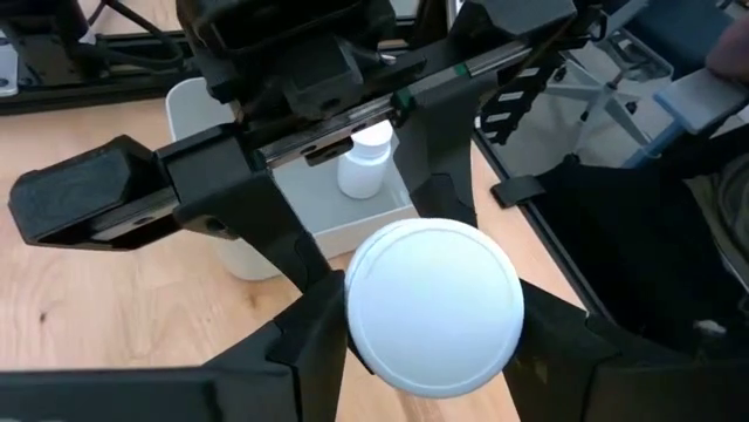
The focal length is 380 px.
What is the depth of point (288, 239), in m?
0.123
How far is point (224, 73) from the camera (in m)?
0.108
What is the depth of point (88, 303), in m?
0.251
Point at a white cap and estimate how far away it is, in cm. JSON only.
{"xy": [433, 307], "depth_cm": 7.5}
